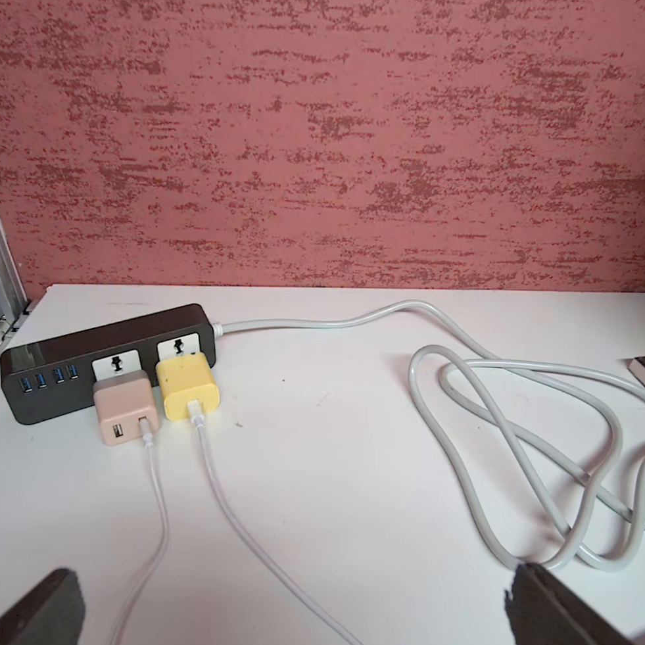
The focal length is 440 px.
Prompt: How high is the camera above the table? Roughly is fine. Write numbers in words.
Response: twenty-six centimetres

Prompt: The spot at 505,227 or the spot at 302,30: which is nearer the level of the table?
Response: the spot at 505,227

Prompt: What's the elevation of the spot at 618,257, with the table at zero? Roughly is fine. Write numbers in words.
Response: four centimetres

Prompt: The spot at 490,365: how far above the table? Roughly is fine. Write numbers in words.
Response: zero centimetres

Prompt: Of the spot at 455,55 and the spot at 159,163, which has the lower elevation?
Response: the spot at 159,163

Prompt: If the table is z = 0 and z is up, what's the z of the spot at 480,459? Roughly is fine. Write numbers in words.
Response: zero centimetres

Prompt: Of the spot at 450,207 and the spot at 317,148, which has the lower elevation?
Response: the spot at 450,207

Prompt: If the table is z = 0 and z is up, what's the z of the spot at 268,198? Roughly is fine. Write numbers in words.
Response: ten centimetres

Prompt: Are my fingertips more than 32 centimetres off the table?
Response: no

